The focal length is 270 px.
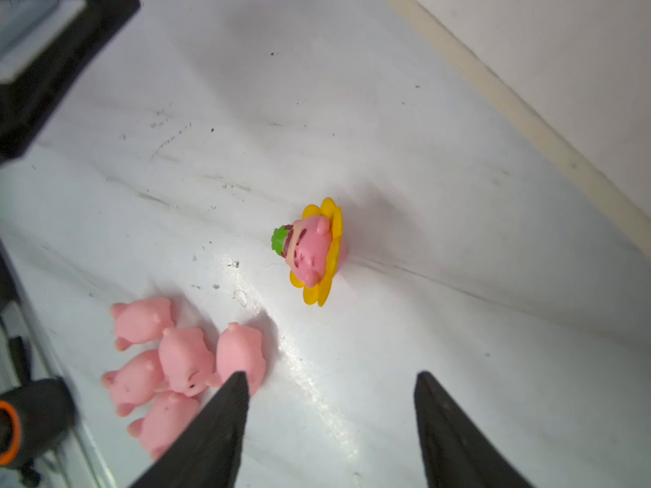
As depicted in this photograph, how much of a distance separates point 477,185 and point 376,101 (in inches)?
3.42

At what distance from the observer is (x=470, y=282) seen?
6.66 inches

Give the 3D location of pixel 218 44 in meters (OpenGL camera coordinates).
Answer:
(-0.090, 0.158, -0.227)

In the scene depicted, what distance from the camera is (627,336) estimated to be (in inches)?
5.83

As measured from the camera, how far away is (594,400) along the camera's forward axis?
0.495 feet

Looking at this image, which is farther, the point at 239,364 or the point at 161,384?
the point at 161,384

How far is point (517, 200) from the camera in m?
0.16

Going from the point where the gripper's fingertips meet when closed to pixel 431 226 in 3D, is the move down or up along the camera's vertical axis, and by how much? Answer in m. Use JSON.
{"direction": "up", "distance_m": 0.058}

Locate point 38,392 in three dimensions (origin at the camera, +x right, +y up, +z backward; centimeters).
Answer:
(-24.1, -11.6, -23.8)

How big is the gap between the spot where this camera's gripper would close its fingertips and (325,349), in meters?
0.10

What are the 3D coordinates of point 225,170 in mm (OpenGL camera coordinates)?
(-80, 56, -219)

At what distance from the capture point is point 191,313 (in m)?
0.22

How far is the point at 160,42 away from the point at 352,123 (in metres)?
0.20

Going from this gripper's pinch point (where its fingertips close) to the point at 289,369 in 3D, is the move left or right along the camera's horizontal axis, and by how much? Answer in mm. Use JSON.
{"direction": "left", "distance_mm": 28}

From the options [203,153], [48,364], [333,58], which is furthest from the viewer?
[48,364]

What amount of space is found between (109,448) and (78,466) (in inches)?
1.58

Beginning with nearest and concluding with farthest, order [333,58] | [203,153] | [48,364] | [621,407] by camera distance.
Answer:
[621,407] < [333,58] < [203,153] < [48,364]

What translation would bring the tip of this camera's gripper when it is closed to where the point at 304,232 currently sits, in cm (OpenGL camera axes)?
(-1.4, 5.3, -4.6)

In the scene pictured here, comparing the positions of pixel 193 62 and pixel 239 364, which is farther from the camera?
pixel 193 62

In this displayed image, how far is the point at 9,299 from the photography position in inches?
10.86

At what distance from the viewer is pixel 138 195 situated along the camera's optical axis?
24.0 cm

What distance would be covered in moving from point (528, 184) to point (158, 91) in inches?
11.75

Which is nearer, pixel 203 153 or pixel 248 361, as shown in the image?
pixel 248 361

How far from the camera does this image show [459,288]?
6.72 inches

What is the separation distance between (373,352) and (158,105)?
0.855 feet

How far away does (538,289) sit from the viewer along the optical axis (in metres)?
0.16

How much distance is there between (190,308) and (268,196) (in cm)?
10.5
